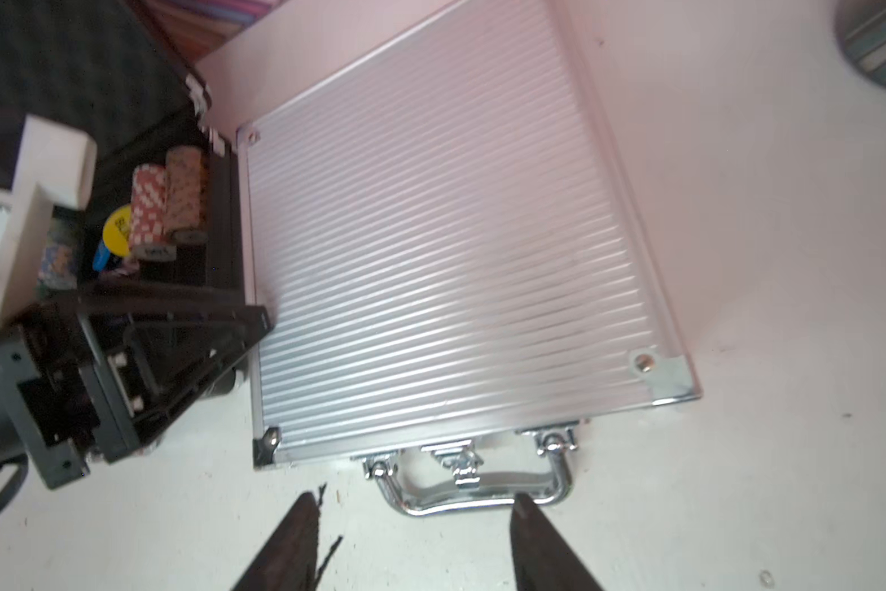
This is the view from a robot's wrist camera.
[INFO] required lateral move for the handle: Right.
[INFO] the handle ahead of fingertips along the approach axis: 9.0cm.
